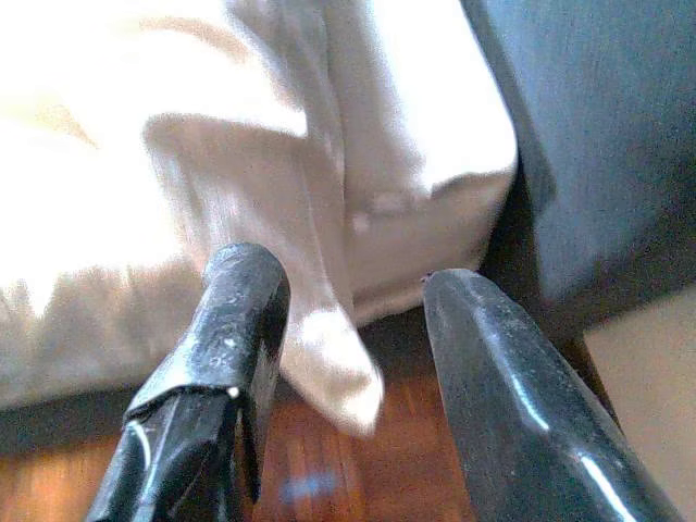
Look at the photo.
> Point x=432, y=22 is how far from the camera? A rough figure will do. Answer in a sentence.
Its depth is about 37 centimetres.
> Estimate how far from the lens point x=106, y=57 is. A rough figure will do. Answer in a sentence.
The camera is 20 centimetres from point x=106, y=57.
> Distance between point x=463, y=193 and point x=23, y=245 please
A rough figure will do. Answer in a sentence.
The distance is about 27 centimetres.
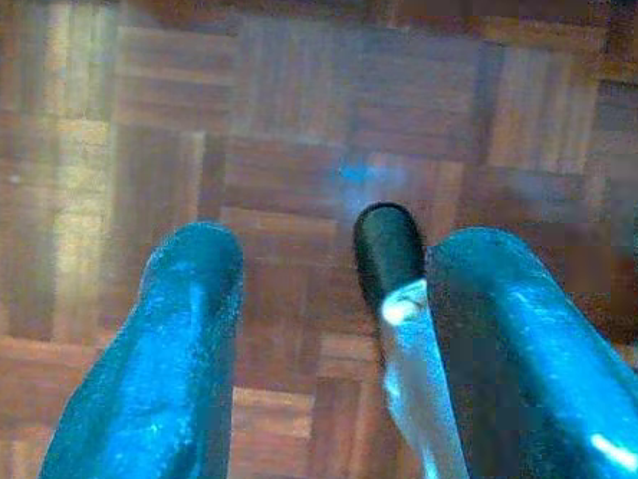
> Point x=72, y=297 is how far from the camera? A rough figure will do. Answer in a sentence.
Its depth is about 66 centimetres.
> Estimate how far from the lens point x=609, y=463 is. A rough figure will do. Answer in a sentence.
The camera is 6 centimetres from point x=609, y=463.
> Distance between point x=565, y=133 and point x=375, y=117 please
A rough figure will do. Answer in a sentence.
The distance is about 21 centimetres.
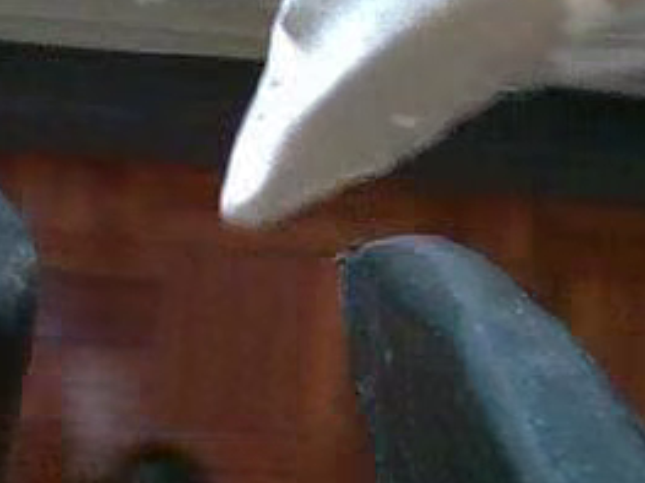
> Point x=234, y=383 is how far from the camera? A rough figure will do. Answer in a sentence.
Its depth is about 69 centimetres.
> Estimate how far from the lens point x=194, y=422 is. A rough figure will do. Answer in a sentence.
The camera is 68 centimetres from point x=194, y=422.
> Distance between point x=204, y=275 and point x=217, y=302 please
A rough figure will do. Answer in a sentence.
The distance is about 2 centimetres.
